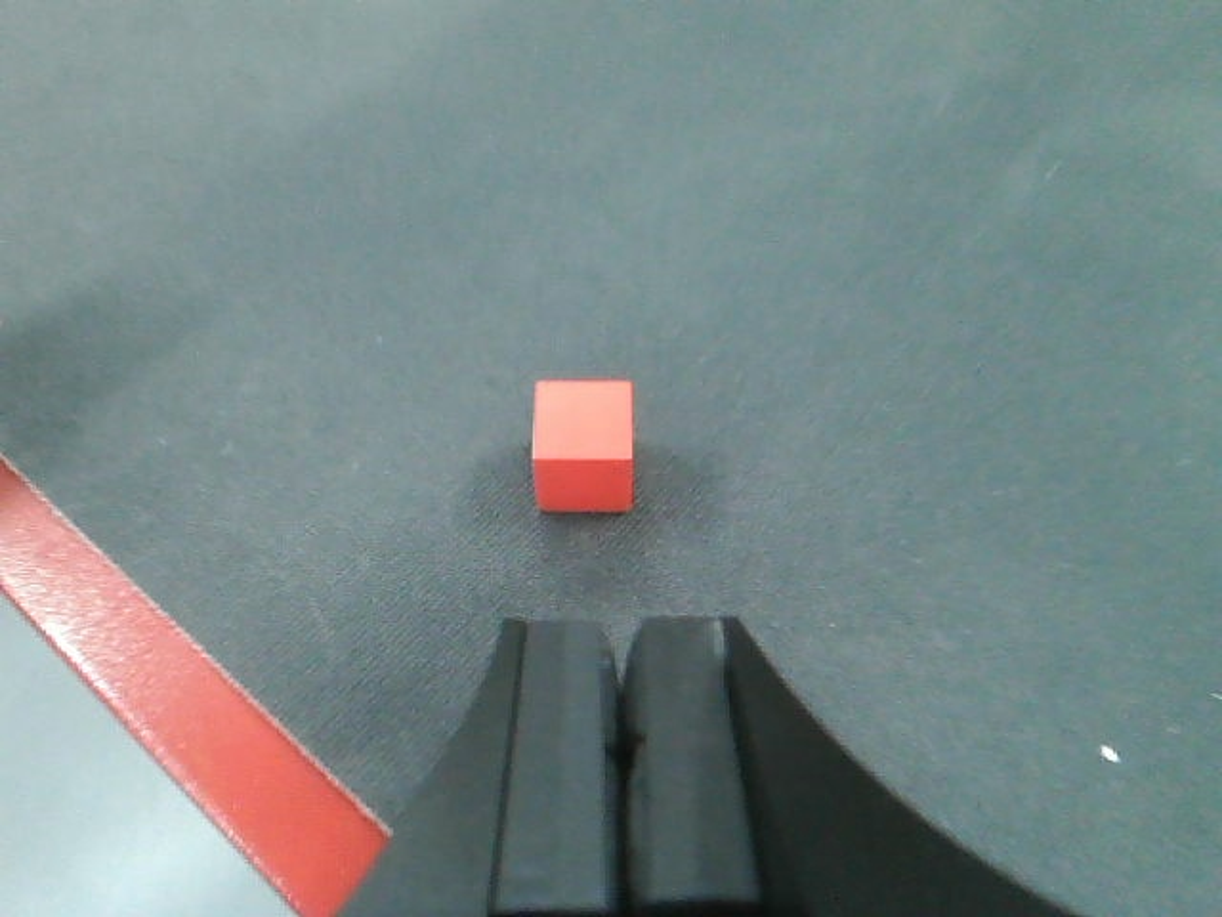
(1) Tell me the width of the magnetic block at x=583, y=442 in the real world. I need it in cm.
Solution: Roughly 3.5 centimeters.
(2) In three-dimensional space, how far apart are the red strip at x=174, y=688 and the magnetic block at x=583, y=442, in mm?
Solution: Roughly 155 millimeters.
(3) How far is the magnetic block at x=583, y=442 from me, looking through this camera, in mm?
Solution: Roughly 326 millimeters.
